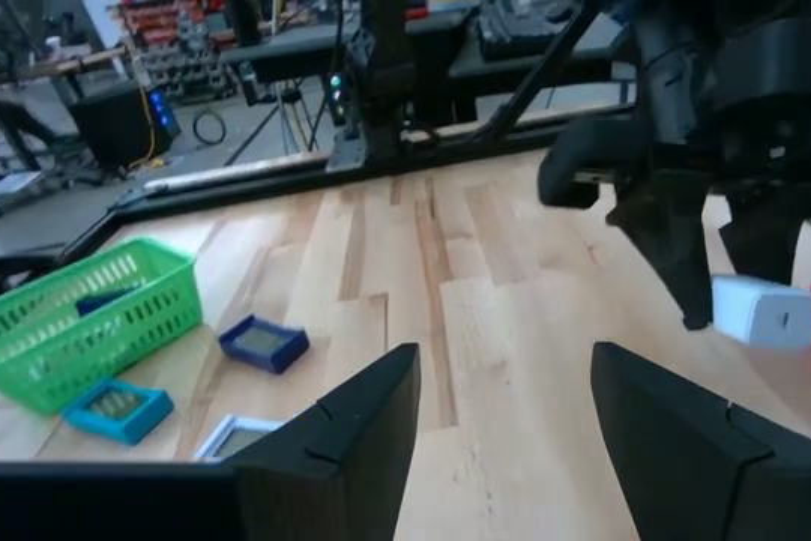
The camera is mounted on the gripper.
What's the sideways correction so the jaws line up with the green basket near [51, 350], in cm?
left by 29.0 centimeters
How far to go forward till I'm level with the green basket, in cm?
19.0 centimeters
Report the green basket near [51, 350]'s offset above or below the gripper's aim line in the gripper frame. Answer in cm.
down by 10.4 centimeters
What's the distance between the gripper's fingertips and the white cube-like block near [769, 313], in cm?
17.2 centimeters
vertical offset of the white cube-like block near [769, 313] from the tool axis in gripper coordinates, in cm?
down by 3.7 centimeters
